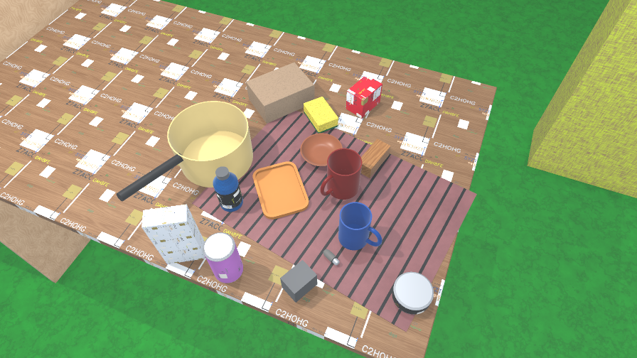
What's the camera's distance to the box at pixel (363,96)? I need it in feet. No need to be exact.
4 ft
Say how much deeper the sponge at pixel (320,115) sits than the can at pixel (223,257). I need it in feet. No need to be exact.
1 ft
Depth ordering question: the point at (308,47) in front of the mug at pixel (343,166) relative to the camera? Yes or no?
no
